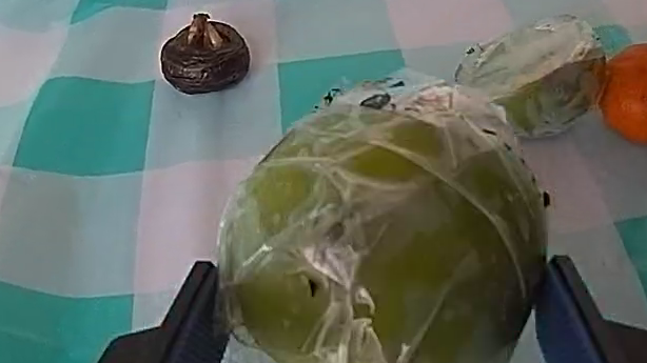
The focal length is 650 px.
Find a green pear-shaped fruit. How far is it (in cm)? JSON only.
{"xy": [385, 240], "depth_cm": 9.6}
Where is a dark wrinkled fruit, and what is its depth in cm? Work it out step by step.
Position in the image: (203, 60)
Edge pixels: (175, 87), (236, 30)
Apparent size = √((236 - 175)² + (87 - 30)²) = 83 px
Real size ≈ 3.7 cm
Distance from the camera = focal length × real size / apparent size = 650 × 3.7 / 83 = 29.0 cm
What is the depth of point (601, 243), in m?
0.219
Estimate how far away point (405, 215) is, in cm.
9.8
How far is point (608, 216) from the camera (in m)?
0.227
